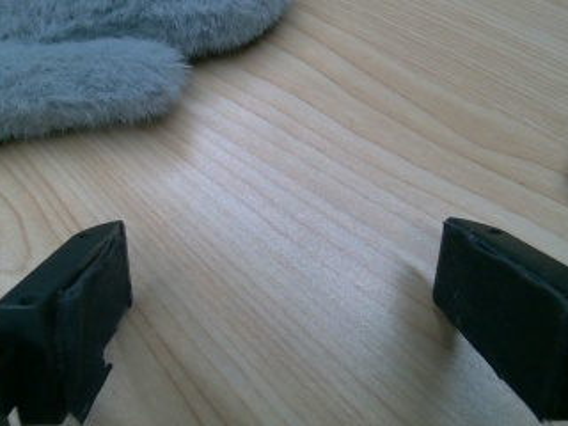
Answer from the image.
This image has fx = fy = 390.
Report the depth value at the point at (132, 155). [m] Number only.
0.120
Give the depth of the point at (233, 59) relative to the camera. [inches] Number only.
5.7
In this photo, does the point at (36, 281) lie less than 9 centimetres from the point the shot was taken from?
yes
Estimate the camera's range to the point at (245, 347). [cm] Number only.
9.5
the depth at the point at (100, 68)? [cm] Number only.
11.0
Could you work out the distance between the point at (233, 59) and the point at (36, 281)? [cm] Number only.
11.3
